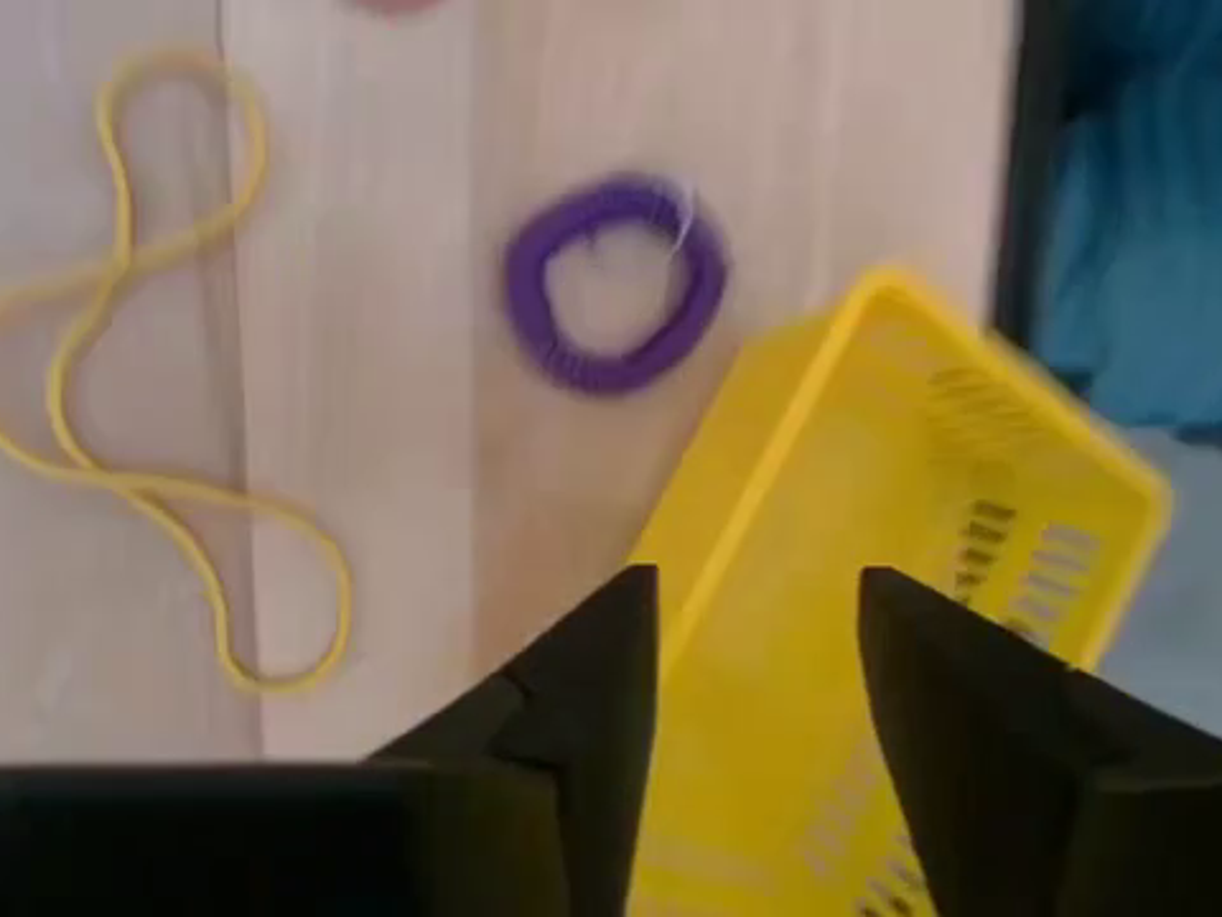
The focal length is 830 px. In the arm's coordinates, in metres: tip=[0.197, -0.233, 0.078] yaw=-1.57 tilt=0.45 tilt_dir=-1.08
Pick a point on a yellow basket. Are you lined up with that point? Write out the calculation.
Yellow basket: pixel (790, 599)
Spot straight below the gripper: (571, 492)
Offset right in the image ≈ 0.062 m
Offset up in the image ≈ -0.035 m
Image right, in the arm's axes = (cos(yaw), sin(yaw)) = (cos(-1.57), sin(-1.57)) = (0.001, -1.000)
Image up, in the arm's axes = (-sin(yaw), cos(yaw)) = (1.000, 0.001)
Move = offset right × image right + offset up × image up = 0.062 × (0.001, -1.000) + (-0.035) × (1.000, 0.001) = (-0.035, -0.062) m
Target = tip + move = (0.197, -0.233) + (-0.035, -0.062) = (0.162, -0.295) m
Length of the move = √((-0.035)² + (-0.062)²) = 0.071 m
Lined up (within 0.02 m)? 0.071 ≥ 0.02, so no
